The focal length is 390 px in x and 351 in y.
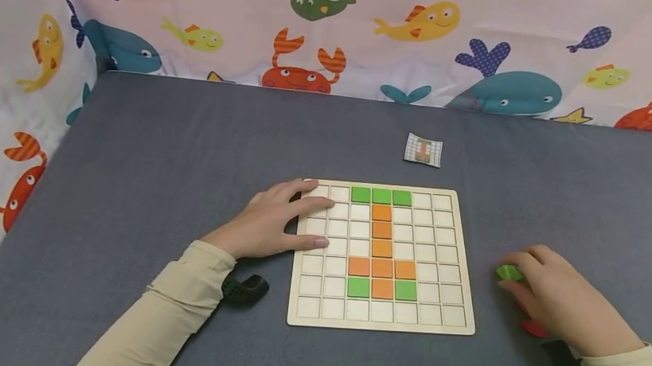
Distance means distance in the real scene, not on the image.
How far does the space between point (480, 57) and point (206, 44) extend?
0.405 m

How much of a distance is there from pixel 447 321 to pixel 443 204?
0.179m

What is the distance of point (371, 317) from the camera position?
1.440 ft

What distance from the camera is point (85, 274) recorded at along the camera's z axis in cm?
46.2

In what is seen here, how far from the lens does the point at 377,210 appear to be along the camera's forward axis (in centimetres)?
52.4

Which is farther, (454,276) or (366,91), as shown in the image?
(366,91)

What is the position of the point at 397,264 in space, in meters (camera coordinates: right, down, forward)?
(0.090, 0.115, 0.478)

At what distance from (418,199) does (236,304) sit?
28.5cm

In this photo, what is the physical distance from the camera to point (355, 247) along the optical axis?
49.2cm

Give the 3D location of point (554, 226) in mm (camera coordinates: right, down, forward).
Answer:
(323, 69, 528)

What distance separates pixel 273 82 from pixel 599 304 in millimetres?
555

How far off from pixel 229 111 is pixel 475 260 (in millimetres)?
443

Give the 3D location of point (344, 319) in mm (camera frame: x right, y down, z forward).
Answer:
(22, 176, 436)

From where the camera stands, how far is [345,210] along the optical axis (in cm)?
52.2

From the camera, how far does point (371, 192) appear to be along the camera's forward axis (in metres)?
0.540

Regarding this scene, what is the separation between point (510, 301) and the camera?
447 mm

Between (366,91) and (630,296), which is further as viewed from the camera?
(366,91)

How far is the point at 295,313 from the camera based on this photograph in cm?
43.7

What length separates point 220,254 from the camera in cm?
40.3

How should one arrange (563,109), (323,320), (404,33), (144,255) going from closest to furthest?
(323,320) → (144,255) → (404,33) → (563,109)

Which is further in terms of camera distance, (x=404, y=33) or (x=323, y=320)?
(x=404, y=33)

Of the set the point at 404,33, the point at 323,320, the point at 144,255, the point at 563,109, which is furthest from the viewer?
the point at 563,109

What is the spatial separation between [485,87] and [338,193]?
306mm
